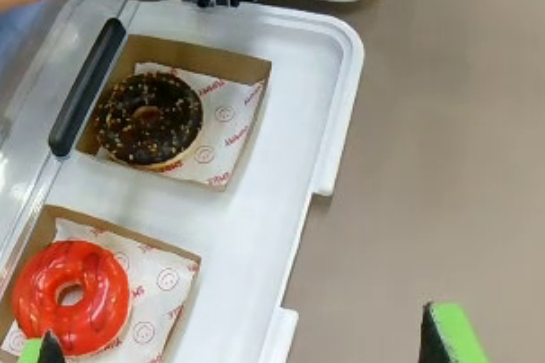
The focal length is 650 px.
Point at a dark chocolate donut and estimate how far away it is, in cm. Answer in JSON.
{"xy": [151, 112], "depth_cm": 55.9}
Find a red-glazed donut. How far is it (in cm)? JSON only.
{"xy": [87, 324], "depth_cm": 46.0}
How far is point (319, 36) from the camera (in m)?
0.59
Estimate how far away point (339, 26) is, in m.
0.58
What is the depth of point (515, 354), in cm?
44.0
